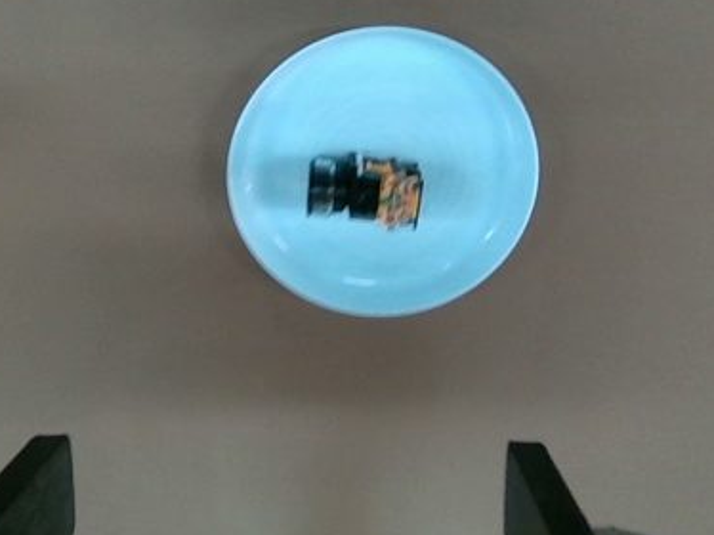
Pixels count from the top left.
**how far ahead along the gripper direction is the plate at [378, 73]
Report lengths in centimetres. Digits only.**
27.9

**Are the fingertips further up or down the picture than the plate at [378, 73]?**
Down.

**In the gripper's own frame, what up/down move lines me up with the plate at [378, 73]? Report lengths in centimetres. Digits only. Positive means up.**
9.6

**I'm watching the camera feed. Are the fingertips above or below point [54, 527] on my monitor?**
Above.

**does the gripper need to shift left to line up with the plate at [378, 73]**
No.

